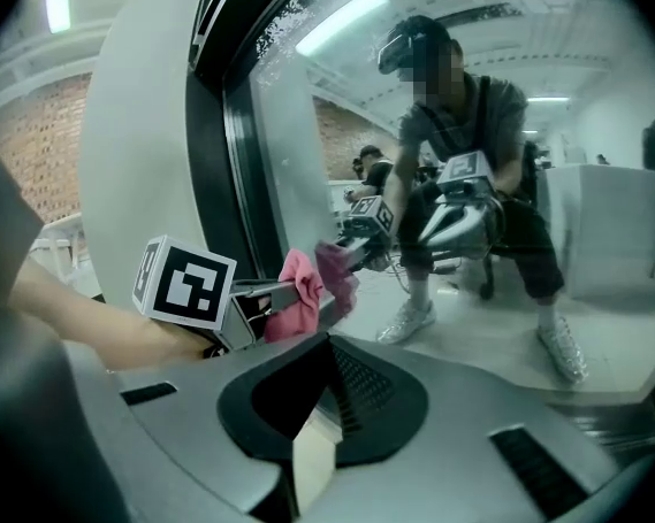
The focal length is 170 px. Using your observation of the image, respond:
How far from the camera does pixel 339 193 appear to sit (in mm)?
1888

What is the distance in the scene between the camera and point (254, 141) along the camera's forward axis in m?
0.398

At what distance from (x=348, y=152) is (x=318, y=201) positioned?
2.709 meters

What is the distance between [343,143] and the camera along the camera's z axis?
2.585m

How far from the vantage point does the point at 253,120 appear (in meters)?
0.381

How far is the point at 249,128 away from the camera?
0.377m

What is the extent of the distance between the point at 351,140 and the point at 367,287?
2952 mm

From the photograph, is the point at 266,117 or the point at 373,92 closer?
the point at 266,117

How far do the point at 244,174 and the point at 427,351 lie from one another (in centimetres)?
74.7

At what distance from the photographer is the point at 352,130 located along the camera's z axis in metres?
2.735

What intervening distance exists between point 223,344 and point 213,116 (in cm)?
51.4

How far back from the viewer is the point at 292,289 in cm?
23.1

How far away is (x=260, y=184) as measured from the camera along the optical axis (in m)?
0.428

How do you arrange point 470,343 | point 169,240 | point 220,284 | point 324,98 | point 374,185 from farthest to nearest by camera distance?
point 324,98, point 374,185, point 470,343, point 220,284, point 169,240

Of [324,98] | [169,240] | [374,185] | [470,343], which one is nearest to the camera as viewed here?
[169,240]

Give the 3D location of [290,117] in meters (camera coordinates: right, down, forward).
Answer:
(-0.128, -0.487, 0.475)

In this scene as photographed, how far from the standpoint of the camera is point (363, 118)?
2.940 metres

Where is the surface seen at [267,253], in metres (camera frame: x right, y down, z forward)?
(-0.164, -0.021, 0.461)

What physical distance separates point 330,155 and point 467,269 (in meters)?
2.432

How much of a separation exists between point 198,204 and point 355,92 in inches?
148.68

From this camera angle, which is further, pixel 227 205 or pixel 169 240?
pixel 227 205

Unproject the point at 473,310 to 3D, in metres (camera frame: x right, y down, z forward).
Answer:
(0.578, 0.206, 0.558)

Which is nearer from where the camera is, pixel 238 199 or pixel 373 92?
pixel 238 199
